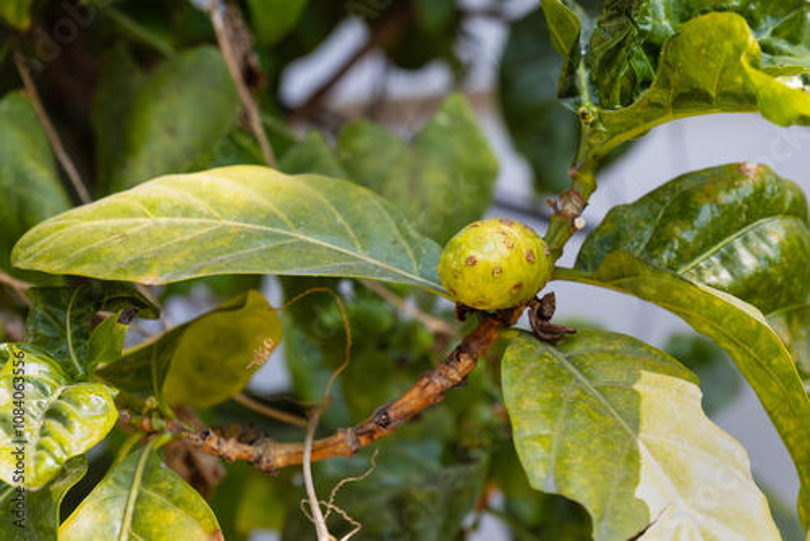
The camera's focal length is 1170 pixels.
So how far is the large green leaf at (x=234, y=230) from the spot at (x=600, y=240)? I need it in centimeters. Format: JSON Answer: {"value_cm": 15.1}
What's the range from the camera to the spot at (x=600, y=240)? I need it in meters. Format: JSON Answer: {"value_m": 0.487}
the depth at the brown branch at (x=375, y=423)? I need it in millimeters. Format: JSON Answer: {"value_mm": 453}
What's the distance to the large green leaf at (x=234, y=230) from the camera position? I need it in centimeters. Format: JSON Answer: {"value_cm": 45.8}
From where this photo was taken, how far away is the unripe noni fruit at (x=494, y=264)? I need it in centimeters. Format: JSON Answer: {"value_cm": 42.1}
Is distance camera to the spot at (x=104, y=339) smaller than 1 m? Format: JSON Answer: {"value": true}
